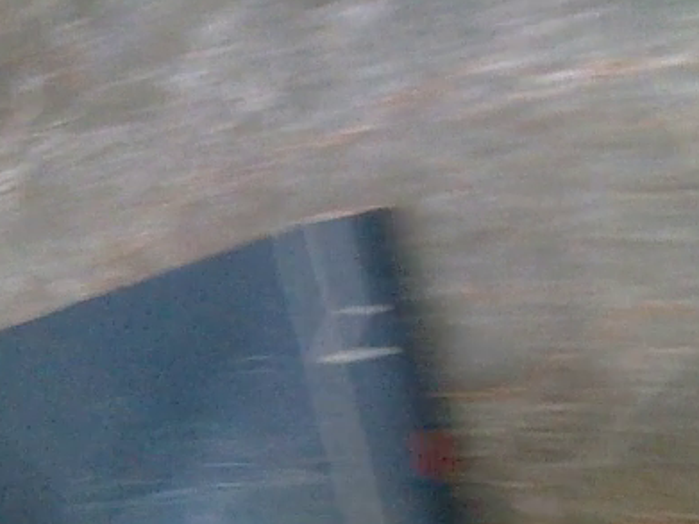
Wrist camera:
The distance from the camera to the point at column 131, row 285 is 0.13 meters.
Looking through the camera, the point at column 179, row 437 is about 0.12 meters away.
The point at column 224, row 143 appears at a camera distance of 0.11 meters.
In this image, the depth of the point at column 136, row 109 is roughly 0.12 meters.
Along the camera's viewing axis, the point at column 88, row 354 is 0.13 meters out.
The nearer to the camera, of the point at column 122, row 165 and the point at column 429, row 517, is the point at column 429, row 517.
